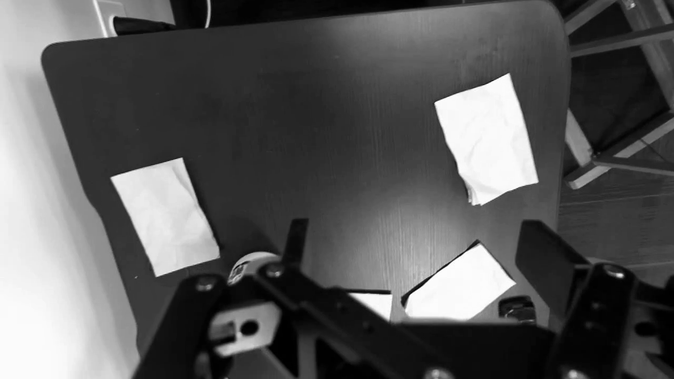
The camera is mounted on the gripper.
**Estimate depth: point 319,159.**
55.1 cm

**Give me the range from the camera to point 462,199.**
58.5 cm

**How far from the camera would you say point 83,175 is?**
54.1 cm

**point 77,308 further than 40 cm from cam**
yes

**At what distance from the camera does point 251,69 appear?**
50.8 cm

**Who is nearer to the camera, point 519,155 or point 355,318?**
point 355,318

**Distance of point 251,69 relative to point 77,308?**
51.7 cm

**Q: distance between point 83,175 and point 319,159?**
33.0 cm

